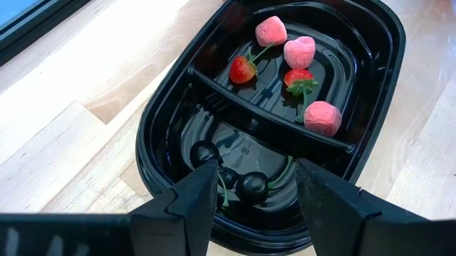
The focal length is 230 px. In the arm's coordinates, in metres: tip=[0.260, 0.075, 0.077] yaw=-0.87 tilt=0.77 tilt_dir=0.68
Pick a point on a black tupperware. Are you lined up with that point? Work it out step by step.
Black tupperware: at (377, 85)
Going straight down, the gripper lands at: (242, 194)
Gap right in the image ≈ 0.110 m
Gap up in the image ≈ 0.081 m
Image right, in the arm's axes = (cos(yaw), sin(yaw)) = (cos(-0.87), sin(-0.87)) = (0.645, -0.764)
Image up, in the arm's axes = (-sin(yaw), cos(yaw)) = (0.764, 0.645)
Move = gap right * image right + gap up * image up = 0.110 * (0.645, -0.764) + 0.081 * (0.764, 0.645) = (0.133, -0.032) m
Goal = tip + move = (0.260, 0.075) + (0.133, -0.032) = (0.393, 0.043) m
Length of the move = sqrt(0.133^2 + (-0.032)^2) = 0.137 m
Lined up (within 0.02 m)? 0.137 >= 0.02, so no
